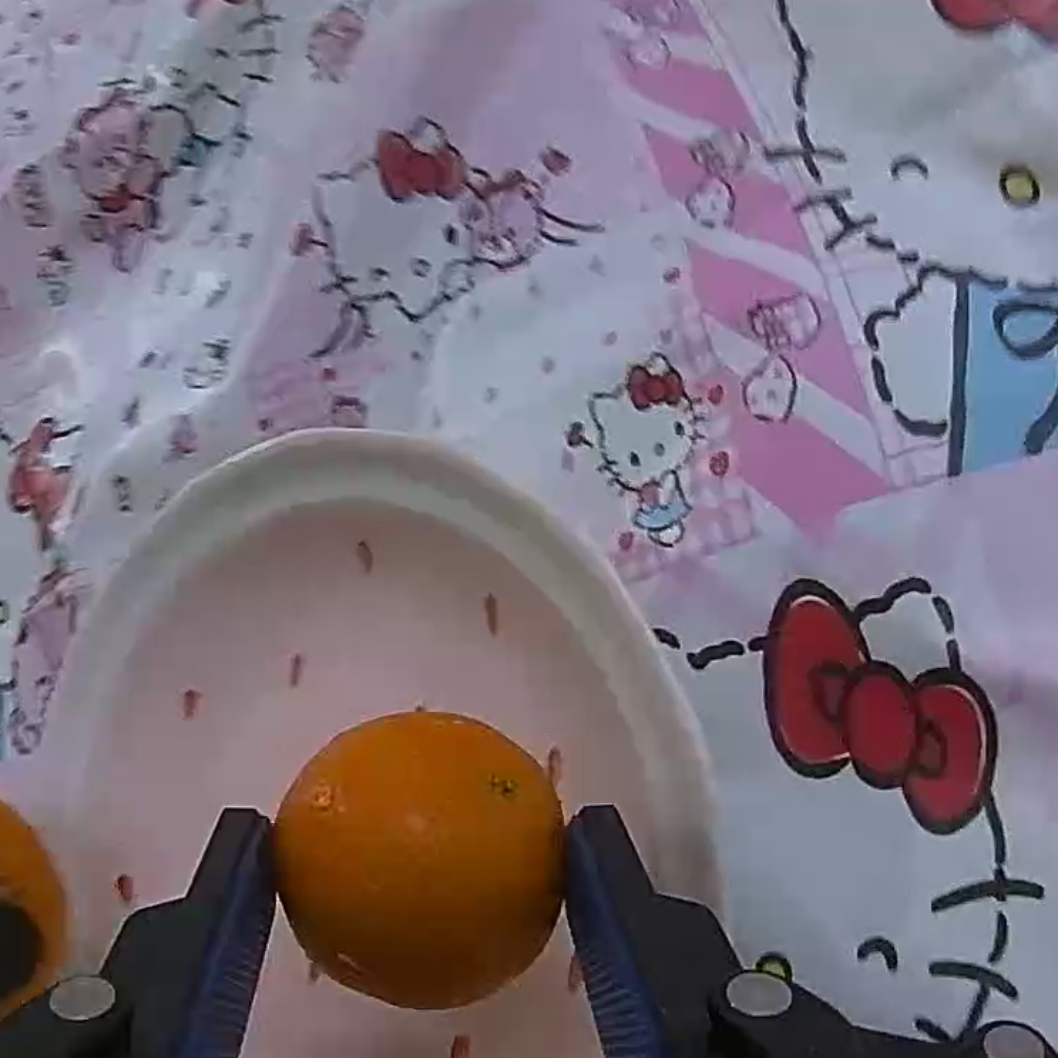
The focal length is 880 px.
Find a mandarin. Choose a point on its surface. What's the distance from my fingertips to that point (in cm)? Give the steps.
Where the fingertips would meet: pixel (425, 854), depth ≈ 12.9 cm
Mandarin: pixel (417, 843), depth ≈ 10.5 cm
Ahead = object depth - fingertip depth = 10.5 - 12.9 = -2.4 cm
Right of the fingertips ≈ -0.1 cm
Down from the fingertips ≈ -0.8 cm
Distance = √(ahead² + right² + down²) = √((-2.4)² + (-0.1)² + (-0.8)²) = 2.5 cm
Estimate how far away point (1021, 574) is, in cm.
11.6
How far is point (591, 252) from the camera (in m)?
0.186
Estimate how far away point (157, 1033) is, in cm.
7.1
